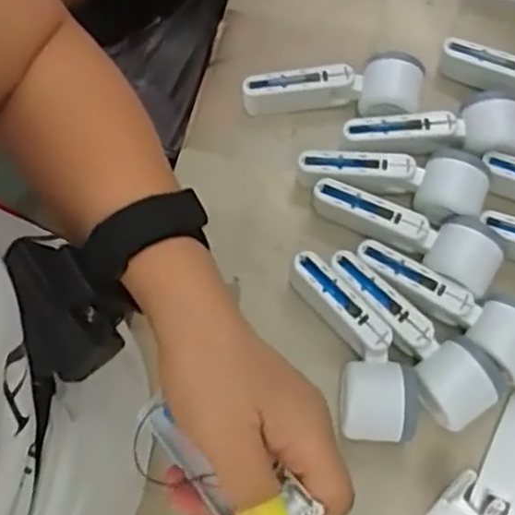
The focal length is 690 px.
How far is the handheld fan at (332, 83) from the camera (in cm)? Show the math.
Opposite edges: (242, 84), (422, 84)
Physical span ≈ 17.3 cm
Span in the image = 422 - 242 = 180 px
Distance = focal length · physical span / span in the image = 690 · 17.3 / 180 = 66.3 cm
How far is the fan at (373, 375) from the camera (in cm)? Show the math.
Opposite edges: (315, 253), (380, 443)
Physical span ≈ 16.4 cm
Span in the image = √((380 - 315)² + (443 - 253)²) = 201 px
Distance = focal length · physical span / span in the image = 690 · 16.4 / 201 = 56.3 cm
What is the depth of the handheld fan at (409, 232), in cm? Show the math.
Opposite edges: (318, 180), (496, 275)
Physical span ≈ 17.7 cm
Span in the image = √((496 - 318)² + (275 - 180)²) = 202 px
Distance = focal length · physical span / span in the image = 690 · 17.7 / 202 = 60.5 cm
